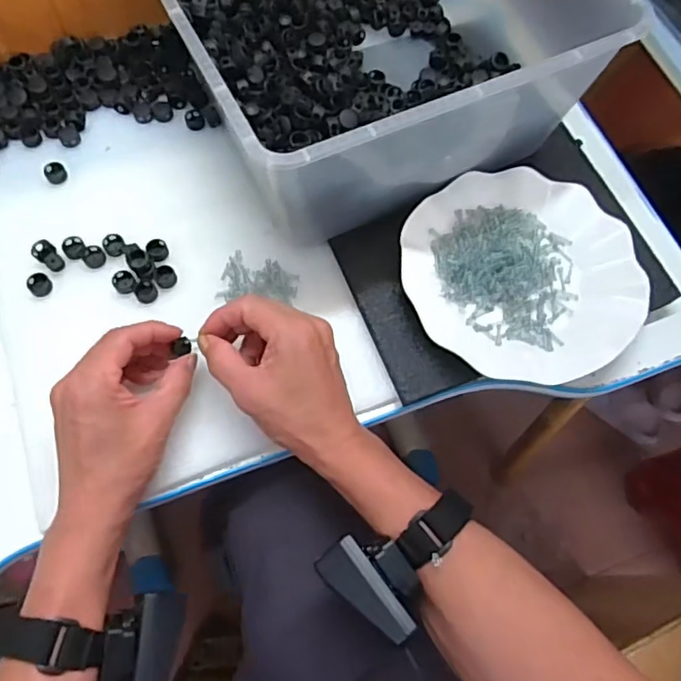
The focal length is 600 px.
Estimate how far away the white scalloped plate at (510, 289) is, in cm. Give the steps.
Edge pixels: (401, 281), (650, 282)
Actual span ≈ 19.7 cm
Apparent span = √((650 - 401)² + (282 - 281)²) = 249 px
Depth = focal length × actual span / apparent span = 600 × 19.7 / 249 = 47.5 cm
